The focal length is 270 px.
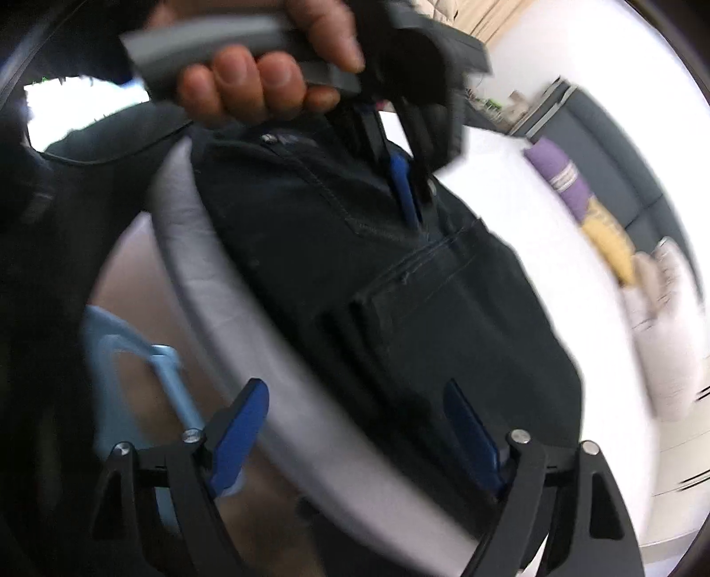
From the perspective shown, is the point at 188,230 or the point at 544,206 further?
the point at 544,206

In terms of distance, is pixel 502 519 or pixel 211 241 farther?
pixel 211 241

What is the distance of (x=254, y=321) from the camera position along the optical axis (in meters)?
0.175

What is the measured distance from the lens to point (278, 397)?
0.525 ft

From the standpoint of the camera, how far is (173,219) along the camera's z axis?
179 millimetres

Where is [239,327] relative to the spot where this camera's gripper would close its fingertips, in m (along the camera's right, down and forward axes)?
(-0.079, -0.021, 0.040)

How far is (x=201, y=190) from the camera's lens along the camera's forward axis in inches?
7.62

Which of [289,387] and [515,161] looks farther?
[515,161]

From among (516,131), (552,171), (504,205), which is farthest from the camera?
(516,131)

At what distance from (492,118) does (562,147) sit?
554 millimetres

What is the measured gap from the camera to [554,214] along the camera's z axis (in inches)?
26.75

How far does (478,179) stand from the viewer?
457 millimetres

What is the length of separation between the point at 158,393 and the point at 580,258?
4.486 ft

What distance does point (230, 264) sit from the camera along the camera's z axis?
0.184m

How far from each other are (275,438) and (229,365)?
0.055m

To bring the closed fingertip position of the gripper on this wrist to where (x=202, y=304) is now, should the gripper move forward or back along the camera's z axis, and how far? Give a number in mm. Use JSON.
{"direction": "forward", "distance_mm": 35}

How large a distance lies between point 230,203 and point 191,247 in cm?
4.6

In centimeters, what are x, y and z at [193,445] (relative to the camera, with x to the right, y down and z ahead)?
(-5.2, 4.5, 6.7)

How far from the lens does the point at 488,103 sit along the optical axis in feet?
4.735

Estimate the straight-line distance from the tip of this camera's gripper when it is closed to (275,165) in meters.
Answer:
0.192

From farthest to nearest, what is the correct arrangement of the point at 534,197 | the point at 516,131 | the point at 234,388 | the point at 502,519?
the point at 516,131 → the point at 534,197 → the point at 234,388 → the point at 502,519

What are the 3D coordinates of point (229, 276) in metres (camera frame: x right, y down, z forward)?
(-0.091, -0.020, 0.180)

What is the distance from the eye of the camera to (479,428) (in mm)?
83

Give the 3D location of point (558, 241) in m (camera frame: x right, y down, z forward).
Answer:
(0.524, -0.165, 0.563)

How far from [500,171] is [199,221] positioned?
0.681m

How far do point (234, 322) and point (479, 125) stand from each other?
1.884 m

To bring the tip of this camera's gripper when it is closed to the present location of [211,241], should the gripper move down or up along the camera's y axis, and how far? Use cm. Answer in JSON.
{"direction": "up", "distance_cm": 8.5}
